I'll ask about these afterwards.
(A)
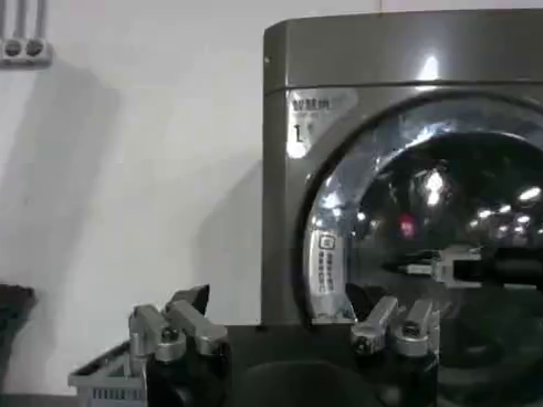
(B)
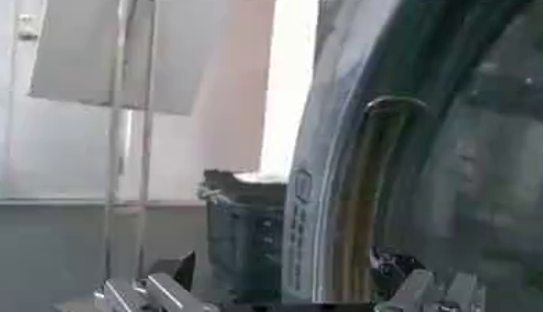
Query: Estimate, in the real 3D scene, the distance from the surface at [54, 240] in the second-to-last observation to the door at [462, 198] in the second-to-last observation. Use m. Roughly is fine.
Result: 1.4 m
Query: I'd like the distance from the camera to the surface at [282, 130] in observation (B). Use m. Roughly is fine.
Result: 1.9 m
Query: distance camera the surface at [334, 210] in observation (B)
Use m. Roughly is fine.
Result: 0.3 m
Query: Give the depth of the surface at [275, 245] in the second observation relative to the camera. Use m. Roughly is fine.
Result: 1.6 m
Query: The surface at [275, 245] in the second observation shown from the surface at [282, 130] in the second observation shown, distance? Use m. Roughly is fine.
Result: 0.5 m
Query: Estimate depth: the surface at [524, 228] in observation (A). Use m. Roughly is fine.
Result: 0.6 m
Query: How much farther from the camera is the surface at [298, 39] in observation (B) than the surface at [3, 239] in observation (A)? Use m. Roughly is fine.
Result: 0.4 m
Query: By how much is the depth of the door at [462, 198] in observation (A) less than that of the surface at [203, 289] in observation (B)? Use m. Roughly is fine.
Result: 0.9 m
